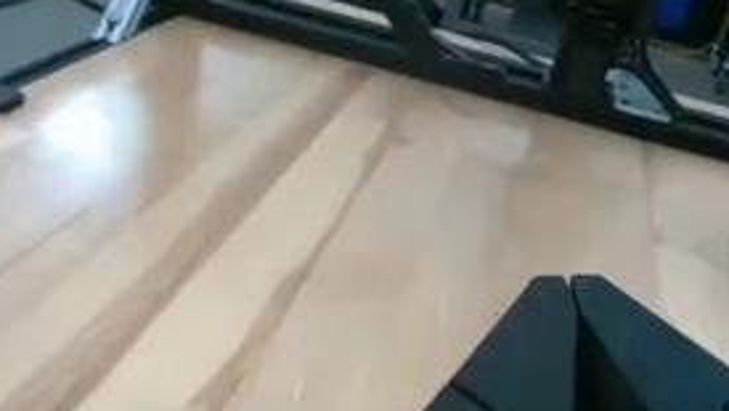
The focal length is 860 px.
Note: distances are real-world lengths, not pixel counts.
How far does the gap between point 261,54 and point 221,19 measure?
0.240 ft

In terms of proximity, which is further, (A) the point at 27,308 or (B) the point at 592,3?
(B) the point at 592,3

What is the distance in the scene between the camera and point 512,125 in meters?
0.69

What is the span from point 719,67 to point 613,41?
126.05 inches

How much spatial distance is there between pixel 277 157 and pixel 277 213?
0.237 feet

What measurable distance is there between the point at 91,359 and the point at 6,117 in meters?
0.23

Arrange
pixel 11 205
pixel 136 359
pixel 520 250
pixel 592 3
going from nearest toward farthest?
pixel 136 359 < pixel 11 205 < pixel 520 250 < pixel 592 3

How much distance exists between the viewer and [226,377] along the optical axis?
0.36m

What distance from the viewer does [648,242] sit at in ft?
1.78

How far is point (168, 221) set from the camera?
0.46 meters

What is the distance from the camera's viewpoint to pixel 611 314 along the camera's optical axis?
0.09 meters

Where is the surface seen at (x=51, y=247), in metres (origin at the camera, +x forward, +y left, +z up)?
(0.419, 0.142, -0.019)

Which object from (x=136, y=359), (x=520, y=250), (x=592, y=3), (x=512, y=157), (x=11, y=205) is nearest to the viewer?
(x=136, y=359)

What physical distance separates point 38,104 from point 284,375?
28.7 cm

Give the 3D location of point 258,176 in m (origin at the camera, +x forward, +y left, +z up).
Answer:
(0.522, 0.061, 0.018)

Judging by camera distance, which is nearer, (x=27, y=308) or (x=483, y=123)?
(x=27, y=308)

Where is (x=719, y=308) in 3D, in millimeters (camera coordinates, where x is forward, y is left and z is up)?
(482, -207, -61)

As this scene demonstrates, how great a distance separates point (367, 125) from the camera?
630 mm

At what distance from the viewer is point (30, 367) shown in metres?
0.34

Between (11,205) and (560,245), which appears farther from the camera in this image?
(560,245)

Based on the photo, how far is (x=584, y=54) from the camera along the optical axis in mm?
709

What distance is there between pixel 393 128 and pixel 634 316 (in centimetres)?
54.9

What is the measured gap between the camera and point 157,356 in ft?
1.19
